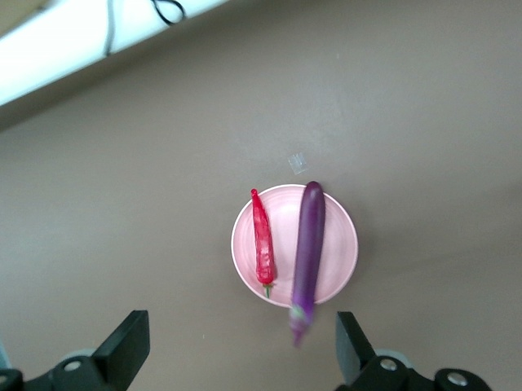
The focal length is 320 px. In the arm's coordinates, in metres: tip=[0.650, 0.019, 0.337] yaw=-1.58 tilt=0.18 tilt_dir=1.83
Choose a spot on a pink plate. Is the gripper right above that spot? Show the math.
Pink plate: pixel (281, 199)
Going straight down, the gripper lands at: (295, 208)
Gap right in the picture ~ -0.022 m
Gap up in the picture ~ 0.014 m
Picture right, in the arm's axes = (cos(yaw), sin(yaw)) = (cos(-1.58), sin(-1.58)) = (-0.009, -1.000)
Picture up, in the arm's axes = (-sin(yaw), cos(yaw)) = (1.000, -0.009)
Move = gap right * picture right + gap up * picture up = -0.022 * (-0.009, -1.000) + 0.014 * (1.000, -0.009) = (0.014, 0.022) m
New position = tip + move = (0.650, 0.019) + (0.014, 0.022) = (0.664, 0.041) m
Length of the move = sqrt(0.014**2 + 0.022**2) = 0.026 m
Lined up (within 0.02 m)? 0.026 >= 0.02, so no
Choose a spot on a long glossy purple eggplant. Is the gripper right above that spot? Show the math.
Long glossy purple eggplant: pixel (312, 213)
Going straight down, the gripper lands at: (295, 208)
Gap right in the picture ~ 0.028 m
Gap up in the picture ~ -0.002 m
Picture right, in the arm's axes = (cos(yaw), sin(yaw)) = (cos(-1.58), sin(-1.58)) = (-0.009, -1.000)
Picture up, in the arm's axes = (-sin(yaw), cos(yaw)) = (1.000, -0.009)
Move = gap right * picture right + gap up * picture up = 0.028 * (-0.009, -1.000) + (-0.002) * (1.000, -0.009) = (-0.002, -0.028) m
New position = tip + move = (0.650, 0.019) + (-0.002, -0.028) = (0.648, -0.009) m
Length of the move = sqrt((-0.002)**2 + (-0.028)**2) = 0.028 m
Lined up (within 0.02 m)? 0.028 >= 0.02, so no
